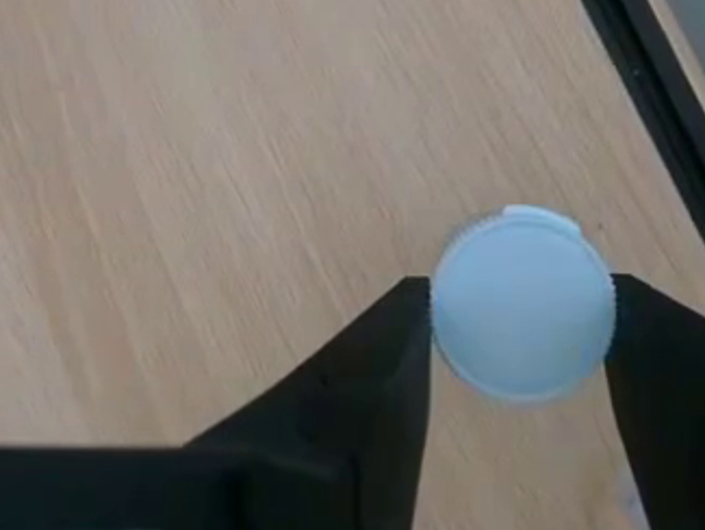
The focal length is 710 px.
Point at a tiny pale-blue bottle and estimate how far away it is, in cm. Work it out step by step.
Position in the image: (523, 326)
Edge pixels: (522, 205), (522, 400)
Apparent size = 400 - 205 = 195 px
Real size ≈ 2.7 cm
Depth = focal length · real size / apparent size = 710 · 2.7 / 195 = 9.8 cm
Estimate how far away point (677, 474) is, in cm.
7.8
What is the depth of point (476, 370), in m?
0.095
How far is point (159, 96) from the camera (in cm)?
15.8
